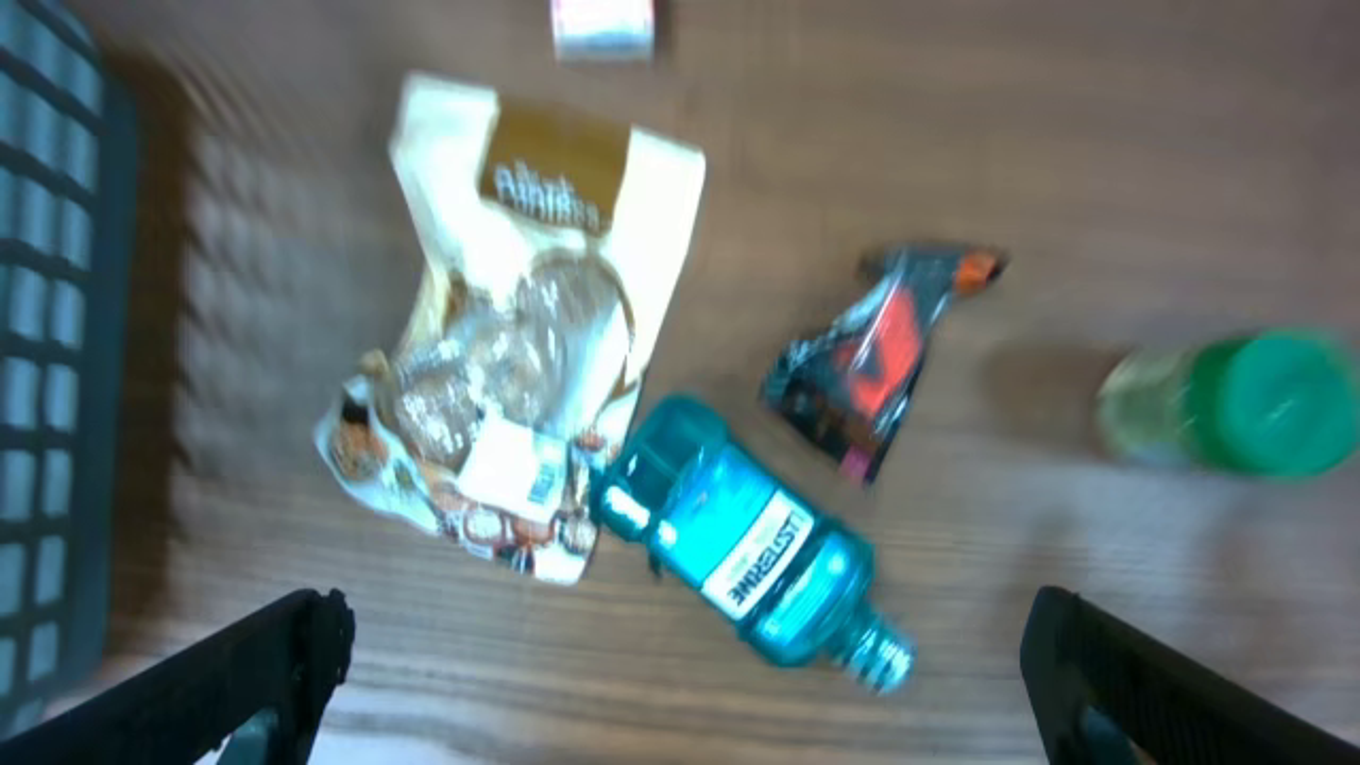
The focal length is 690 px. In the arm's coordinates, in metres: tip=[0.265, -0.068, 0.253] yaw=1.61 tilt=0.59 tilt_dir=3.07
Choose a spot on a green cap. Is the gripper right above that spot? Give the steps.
Green cap: pixel (1271, 406)
Where the gripper would land: (644, 520)
Error right in the picture ≈ 0.271 m
Error up in the picture ≈ 0.051 m
Picture right, in the arm's axes = (cos(yaw), sin(yaw)) = (cos(1.61), sin(1.61)) = (-0.039, 0.999)
Picture up, in the arm's axes = (-sin(yaw), cos(yaw)) = (-0.999, -0.039)
Move = error right × picture right + error up × picture up = 0.271 × (-0.039, 0.999) + 0.051 × (-0.999, -0.039) = (-0.062, 0.269) m
Goal = tip + move = (0.265, -0.068) + (-0.062, 0.269) = (0.203, 0.201) m
Length of the move = √((-0.062)² + 0.269²) = 0.276 m
Lined up (within 0.02 m)? 0.276 ≥ 0.02, so no
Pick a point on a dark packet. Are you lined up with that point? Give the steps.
Dark packet: pixel (838, 389)
Where the gripper would land: (644, 520)
Error right in the picture ≈ 0.098 m
Error up in the picture ≈ 0.063 m
Picture right, in the arm's axes = (cos(yaw), sin(yaw)) = (cos(1.61), sin(1.61)) = (-0.039, 0.999)
Picture up, in the arm's axes = (-sin(yaw), cos(yaw)) = (-0.999, -0.039)
Move = error right × picture right + error up × picture up = 0.098 × (-0.039, 0.999) + 0.063 × (-0.999, -0.039) = (-0.067, 0.095) m
Goal = tip + move = (0.265, -0.068) + (-0.067, 0.095) = (0.198, 0.027) m
Length of the move = √((-0.067)² + 0.095²) = 0.116 m
Lined up (within 0.02 m)? 0.116 ≥ 0.02, so no
